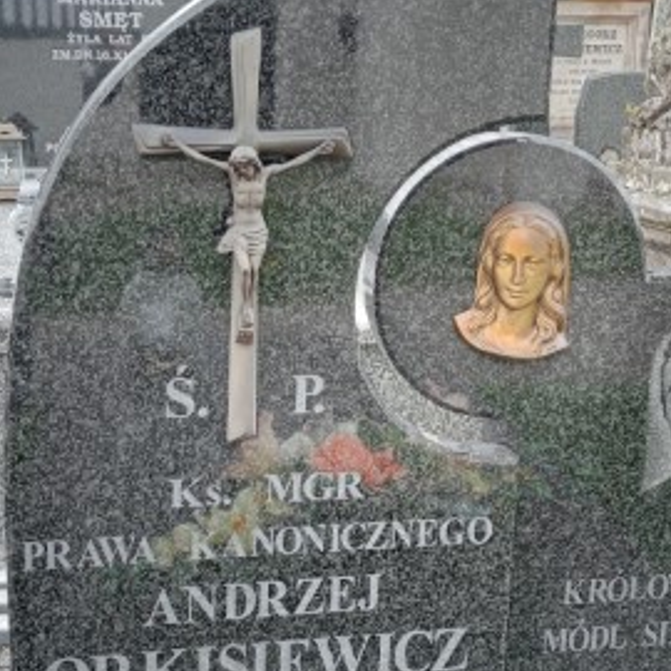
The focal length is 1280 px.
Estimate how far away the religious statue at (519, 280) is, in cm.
133.7
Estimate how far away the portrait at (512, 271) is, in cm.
133.7
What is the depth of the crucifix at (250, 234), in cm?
119.9
